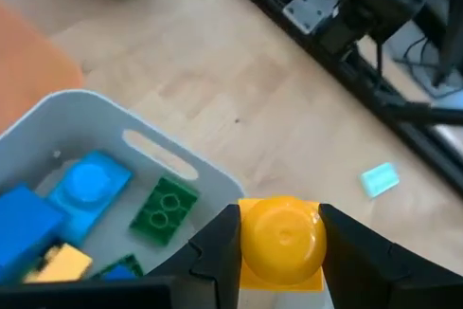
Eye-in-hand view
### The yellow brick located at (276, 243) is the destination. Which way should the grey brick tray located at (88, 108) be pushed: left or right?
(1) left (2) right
2

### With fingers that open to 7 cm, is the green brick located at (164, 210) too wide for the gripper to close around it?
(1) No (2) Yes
1

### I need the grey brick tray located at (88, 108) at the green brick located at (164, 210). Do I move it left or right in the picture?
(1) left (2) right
2

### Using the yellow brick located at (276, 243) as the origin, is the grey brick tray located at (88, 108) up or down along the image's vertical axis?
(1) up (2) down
1

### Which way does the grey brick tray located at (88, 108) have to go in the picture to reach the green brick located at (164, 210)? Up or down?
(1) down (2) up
1

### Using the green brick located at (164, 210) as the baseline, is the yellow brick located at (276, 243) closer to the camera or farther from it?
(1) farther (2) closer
2

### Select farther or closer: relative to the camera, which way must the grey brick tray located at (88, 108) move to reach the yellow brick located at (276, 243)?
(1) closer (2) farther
1

